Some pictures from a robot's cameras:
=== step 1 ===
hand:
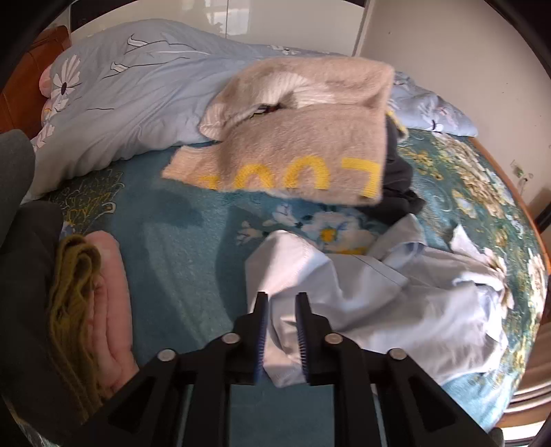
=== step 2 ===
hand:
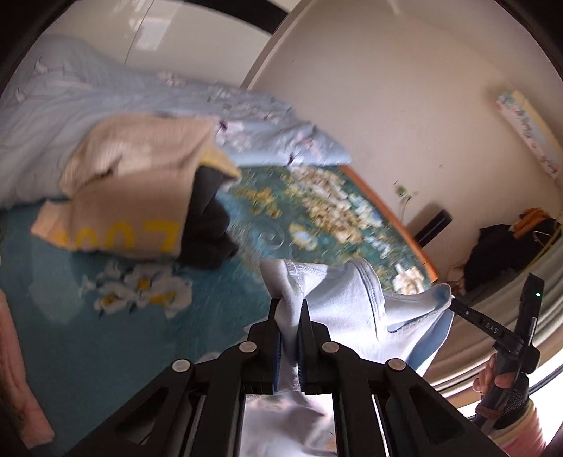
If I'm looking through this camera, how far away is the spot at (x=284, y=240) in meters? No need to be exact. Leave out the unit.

0.52

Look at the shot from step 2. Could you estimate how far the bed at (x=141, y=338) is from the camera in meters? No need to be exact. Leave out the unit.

0.24

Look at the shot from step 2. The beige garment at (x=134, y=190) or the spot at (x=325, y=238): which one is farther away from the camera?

spot at (x=325, y=238)

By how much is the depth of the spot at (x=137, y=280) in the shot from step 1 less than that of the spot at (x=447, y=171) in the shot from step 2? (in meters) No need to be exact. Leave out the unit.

1.33

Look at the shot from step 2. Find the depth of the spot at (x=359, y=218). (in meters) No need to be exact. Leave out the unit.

0.83

